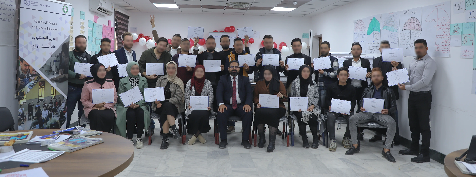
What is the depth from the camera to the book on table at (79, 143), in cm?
185.9
